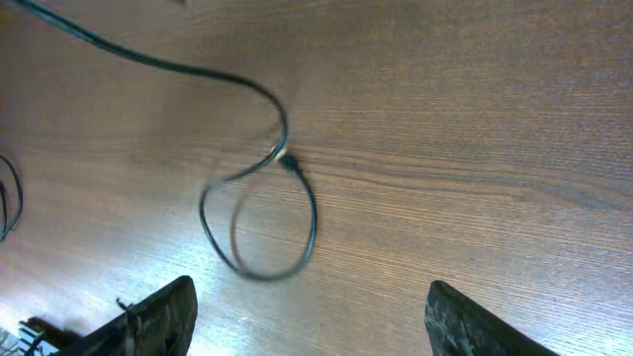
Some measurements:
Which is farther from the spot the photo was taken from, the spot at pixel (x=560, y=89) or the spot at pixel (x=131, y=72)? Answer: the spot at pixel (x=131, y=72)
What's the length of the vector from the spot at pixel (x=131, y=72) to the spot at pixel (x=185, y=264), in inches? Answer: 11.5 in
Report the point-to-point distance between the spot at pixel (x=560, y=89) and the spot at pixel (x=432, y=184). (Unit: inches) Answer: 4.6 in
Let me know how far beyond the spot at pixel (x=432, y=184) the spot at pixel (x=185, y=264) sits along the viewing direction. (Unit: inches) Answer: 5.5 in
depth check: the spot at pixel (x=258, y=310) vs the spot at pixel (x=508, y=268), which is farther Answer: the spot at pixel (x=258, y=310)
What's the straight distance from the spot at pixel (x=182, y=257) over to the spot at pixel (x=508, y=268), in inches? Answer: 14.7 in
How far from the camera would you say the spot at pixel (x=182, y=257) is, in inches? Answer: 16.8 in
